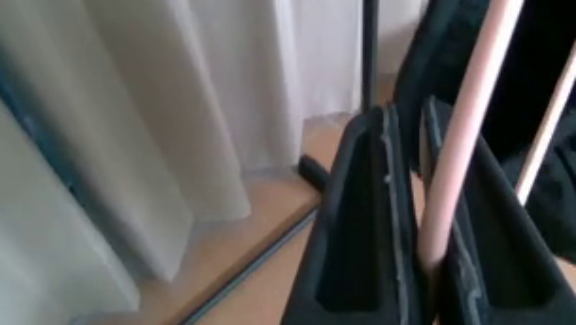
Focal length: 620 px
Operator: If you measured straight from the spot at pixel [27, 220] to the spot at pixel [152, 218] with a ruler, what would you get?
A: 43.6 cm
B: 11.6 cm
C: 22.5 cm
D: 6.0 cm
Robot: C
Operator: The spot at pixel [248, 305] from the spot at pixel [114, 129], distance?
A: 51.2 cm
B: 298.8 cm
C: 165.9 cm
D: 92.1 cm
Robot: A
Operator: Camera distance of the spot at pixel [42, 280]?
A: 109.0 cm
B: 76.0 cm
Robot: A
